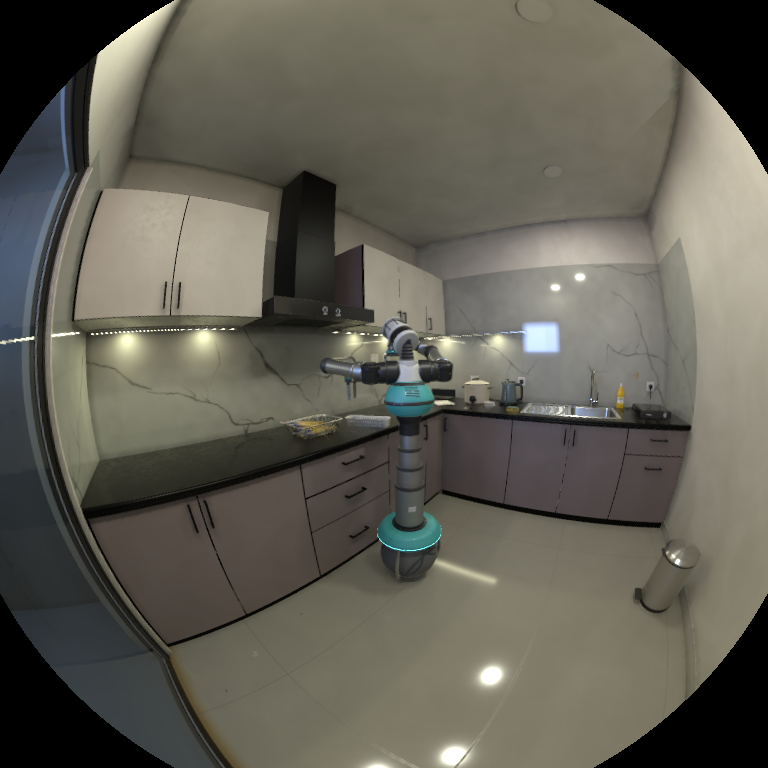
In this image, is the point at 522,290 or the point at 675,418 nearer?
the point at 675,418

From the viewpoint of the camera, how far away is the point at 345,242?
2.12m

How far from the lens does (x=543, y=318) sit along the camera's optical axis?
7.101ft

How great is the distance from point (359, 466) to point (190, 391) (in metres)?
1.11

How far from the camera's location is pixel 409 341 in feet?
4.06

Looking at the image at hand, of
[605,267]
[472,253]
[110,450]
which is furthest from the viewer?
[472,253]

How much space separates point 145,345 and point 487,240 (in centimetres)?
310.0

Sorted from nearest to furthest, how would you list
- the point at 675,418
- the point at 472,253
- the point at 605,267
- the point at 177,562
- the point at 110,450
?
the point at 177,562 < the point at 110,450 < the point at 675,418 < the point at 605,267 < the point at 472,253

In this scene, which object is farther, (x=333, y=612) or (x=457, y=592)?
(x=457, y=592)

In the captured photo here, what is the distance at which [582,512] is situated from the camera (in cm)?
148.5

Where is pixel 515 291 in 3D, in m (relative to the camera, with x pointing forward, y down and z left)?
(2.309, -0.928, -1.320)

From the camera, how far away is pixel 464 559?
141.4 cm

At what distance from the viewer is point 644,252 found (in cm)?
135.6

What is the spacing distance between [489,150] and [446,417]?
213.9 centimetres

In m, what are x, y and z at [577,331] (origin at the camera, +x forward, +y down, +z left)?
(1.960, -0.488, -1.799)

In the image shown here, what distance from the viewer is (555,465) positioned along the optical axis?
165.1 cm

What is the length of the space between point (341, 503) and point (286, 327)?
4.030 ft

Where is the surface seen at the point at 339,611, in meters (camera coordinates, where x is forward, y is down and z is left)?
(1.025, 1.215, 0.238)

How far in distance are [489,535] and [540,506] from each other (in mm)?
515

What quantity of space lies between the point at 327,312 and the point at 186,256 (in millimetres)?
856

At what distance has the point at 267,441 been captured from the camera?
139.1 centimetres

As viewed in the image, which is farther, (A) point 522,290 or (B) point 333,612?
(A) point 522,290

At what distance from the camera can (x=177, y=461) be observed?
975 mm
